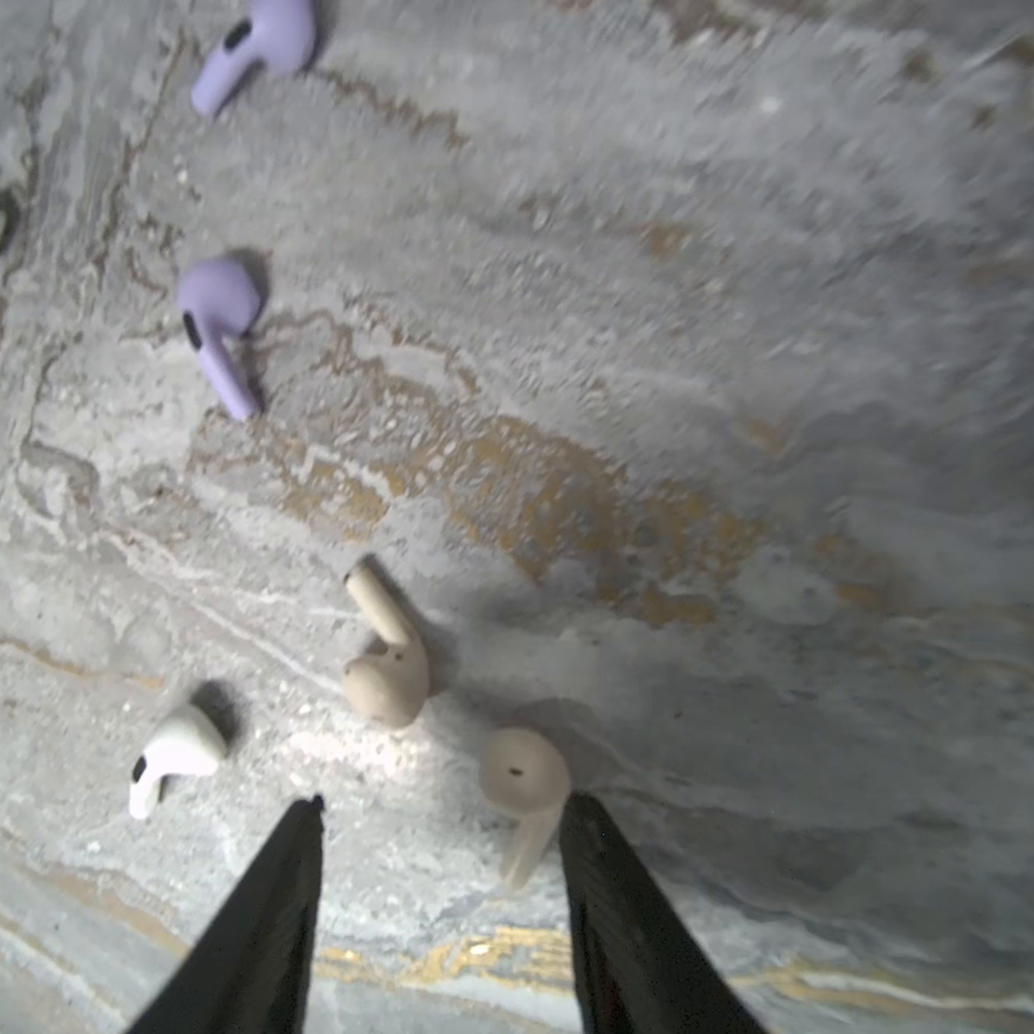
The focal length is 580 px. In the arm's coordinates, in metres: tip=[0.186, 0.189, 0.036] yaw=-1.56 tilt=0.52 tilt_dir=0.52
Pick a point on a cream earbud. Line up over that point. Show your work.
Cream earbud: pixel (523, 774)
Going straight down, the gripper lands at: (473, 753)
Gap right in the picture: about 0.012 m
Gap up in the picture: about -0.001 m
Picture right, in the arm's axes = (cos(yaw), sin(yaw)) = (cos(-1.56), sin(-1.56)) = (0.011, -1.000)
Picture up, in the arm's axes = (-sin(yaw), cos(yaw)) = (1.000, 0.011)
Move = gap right * picture right + gap up * picture up = 0.012 * (0.011, -1.000) + (-0.001) * (1.000, 0.011) = (-0.001, -0.012) m
Target = tip + move = (0.186, 0.189) + (-0.001, -0.012) = (0.185, 0.177) m
Length of the move = sqrt((-0.001)^2 + (-0.012)^2) = 0.012 m
Lined up already (within 0.02 m)? 0.012 < 0.02, so yes
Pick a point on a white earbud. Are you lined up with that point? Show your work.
White earbud: pixel (174, 748)
Going straight down, the gripper lands at: (473, 753)
Gap right in the picture: about -0.064 m
Gap up in the picture: about 0.000 m
Picture right, in the arm's axes = (cos(yaw), sin(yaw)) = (cos(-1.56), sin(-1.56)) = (0.011, -1.000)
Picture up, in the arm's axes = (-sin(yaw), cos(yaw)) = (1.000, 0.011)
Move = gap right * picture right + gap up * picture up = -0.064 * (0.011, -1.000) + 0.000 * (1.000, 0.011) = (-0.001, 0.064) m
Target = tip + move = (0.186, 0.189) + (-0.001, 0.064) = (0.185, 0.253) m
Length of the move = sqrt((-0.001)^2 + 0.064^2) = 0.064 m
Lined up (within 0.02 m)? 0.064 >= 0.02, so no
